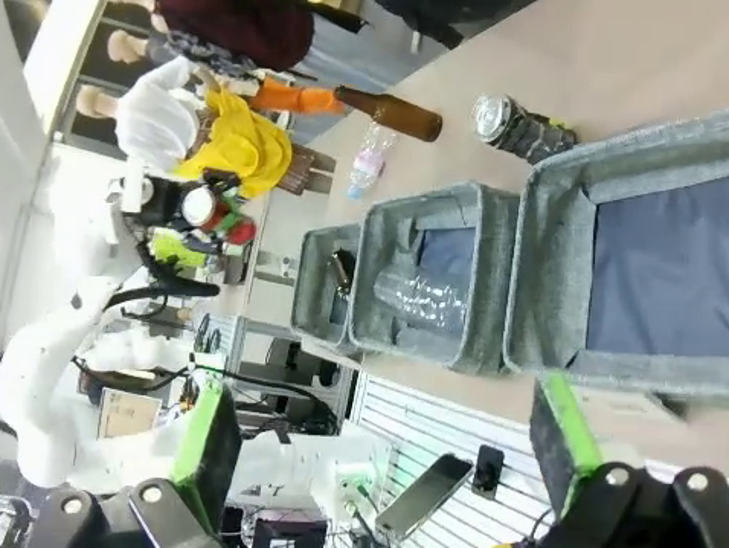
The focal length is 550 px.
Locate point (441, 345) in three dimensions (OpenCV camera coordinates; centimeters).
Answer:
(10.7, 10.0, 76.0)

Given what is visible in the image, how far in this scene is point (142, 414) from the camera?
9.649 ft

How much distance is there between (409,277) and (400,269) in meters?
0.044

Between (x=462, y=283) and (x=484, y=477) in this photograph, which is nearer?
(x=462, y=283)

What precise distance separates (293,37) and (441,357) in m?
1.793

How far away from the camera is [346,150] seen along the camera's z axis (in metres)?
1.310

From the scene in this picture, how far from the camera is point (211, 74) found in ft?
8.157

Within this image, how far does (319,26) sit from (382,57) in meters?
0.310

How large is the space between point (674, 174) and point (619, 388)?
0.215 meters

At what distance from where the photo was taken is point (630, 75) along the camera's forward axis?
0.547 metres

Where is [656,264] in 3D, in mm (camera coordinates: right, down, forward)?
(278, -7, 477)

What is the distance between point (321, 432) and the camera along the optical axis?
2.651m

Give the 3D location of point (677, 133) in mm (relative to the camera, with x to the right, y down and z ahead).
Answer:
(263, -116, 403)

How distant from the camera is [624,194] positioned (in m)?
0.520

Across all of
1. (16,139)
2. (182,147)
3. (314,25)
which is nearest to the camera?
(314,25)

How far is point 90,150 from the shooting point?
18.067ft

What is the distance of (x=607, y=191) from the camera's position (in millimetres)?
540

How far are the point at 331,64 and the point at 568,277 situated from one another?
1921 mm

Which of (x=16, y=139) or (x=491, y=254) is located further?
(x=16, y=139)

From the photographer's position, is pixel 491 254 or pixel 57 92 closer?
pixel 491 254

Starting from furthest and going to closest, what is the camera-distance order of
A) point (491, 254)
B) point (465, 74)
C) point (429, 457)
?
point (429, 457) → point (465, 74) → point (491, 254)

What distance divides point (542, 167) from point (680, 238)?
161 millimetres

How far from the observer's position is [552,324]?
56.8cm
